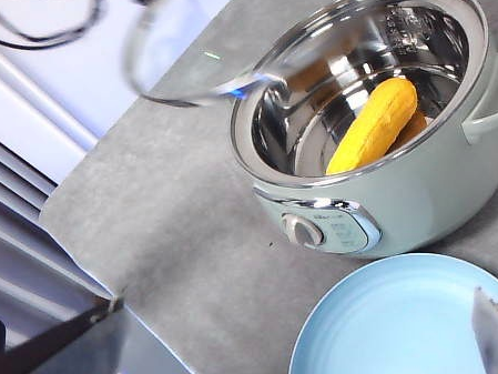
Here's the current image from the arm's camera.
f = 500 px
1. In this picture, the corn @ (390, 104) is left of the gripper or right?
right
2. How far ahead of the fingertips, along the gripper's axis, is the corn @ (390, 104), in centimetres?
35.8 centimetres
